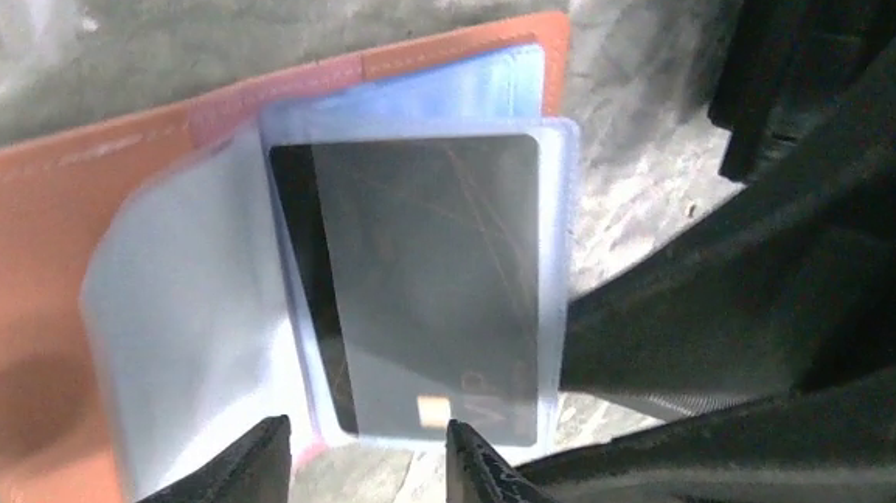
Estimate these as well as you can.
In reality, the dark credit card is 5.3 cm wide.
